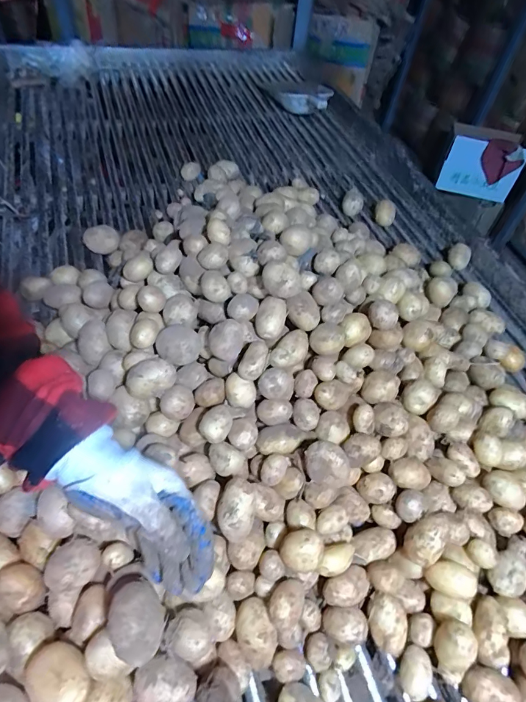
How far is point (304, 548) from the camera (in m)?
0.425
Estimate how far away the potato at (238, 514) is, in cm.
45.1
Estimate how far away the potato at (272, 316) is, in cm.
54.6
